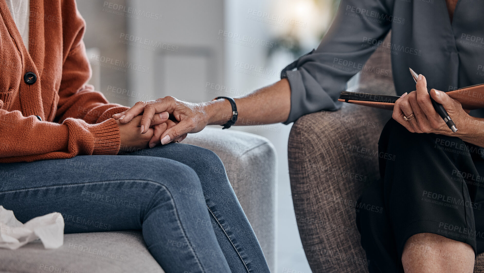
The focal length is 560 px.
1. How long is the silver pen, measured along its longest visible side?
13.1 centimeters
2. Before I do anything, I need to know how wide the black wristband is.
6.0 centimeters
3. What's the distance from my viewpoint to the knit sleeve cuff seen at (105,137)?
93.6 centimeters
